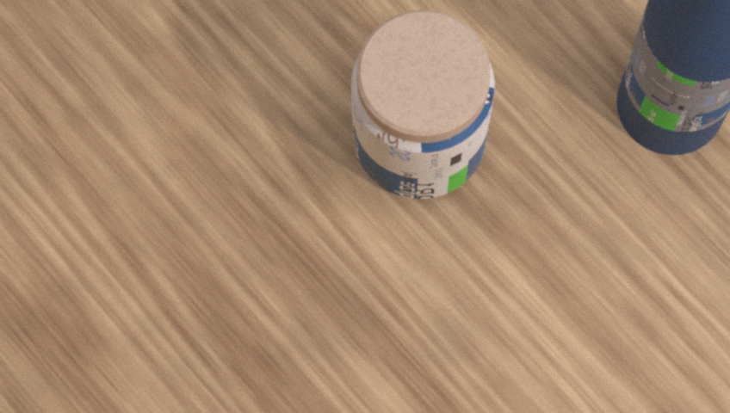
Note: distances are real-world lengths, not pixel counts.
1. Compute the norm of the vector from pixel (361, 242) to pixel (280, 224).
Approximately 0.045 m.
2. Measure pixel (398, 163) to the jar at (421, 103), straight line.
Approximately 0.049 m.
3. If I'm looking through this camera, how far away is pixel (704, 317)?
Approximately 1.037 m.
